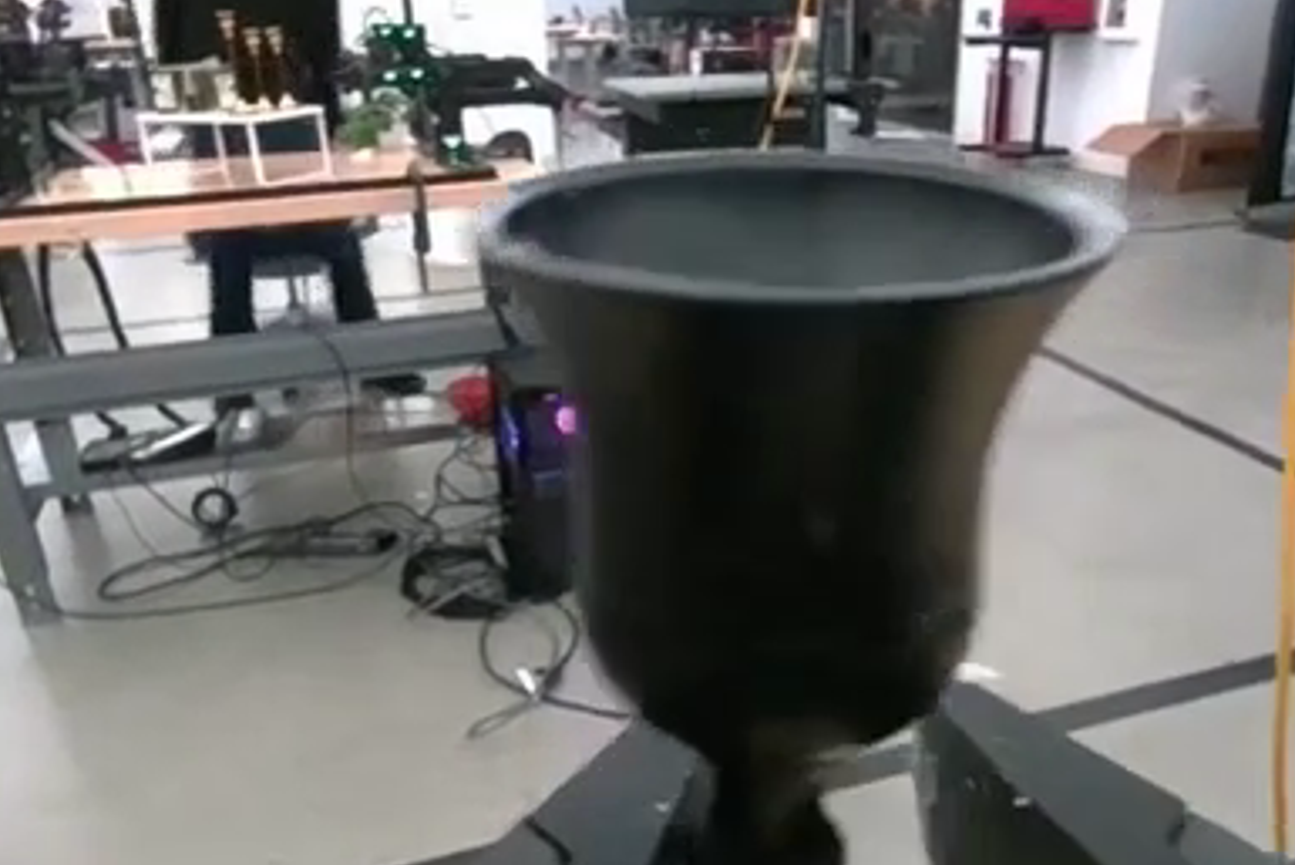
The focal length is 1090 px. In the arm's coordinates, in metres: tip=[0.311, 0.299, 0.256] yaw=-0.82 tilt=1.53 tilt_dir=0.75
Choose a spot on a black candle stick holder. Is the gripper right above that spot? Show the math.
Black candle stick holder: pixel (778, 415)
Where the gripper would land: (805, 715)
Error right in the image ~ -0.007 m
Error up in the image ~ -0.029 m, ignoring height (the point only appears above the landing spot because of the viewpoint)
Image right, in the arm's axes = (cos(yaw), sin(yaw)) = (cos(-0.82), sin(-0.82)) = (0.682, -0.731)
Image up, in the arm's axes = (-sin(yaw), cos(yaw)) = (0.731, 0.682)
Move = error right * image right + error up * image up = -0.007 * (0.682, -0.731) + (-0.029) * (0.731, 0.682) = (-0.026, -0.015) m
Goal = tip + move = (0.311, 0.299) + (-0.026, -0.015) = (0.285, 0.284) m
Length of the move = sqrt((-0.026)**2 + (-0.015)**2) = 0.030 m
Lined up (within 0.02 m)? 0.030 >= 0.02, so no
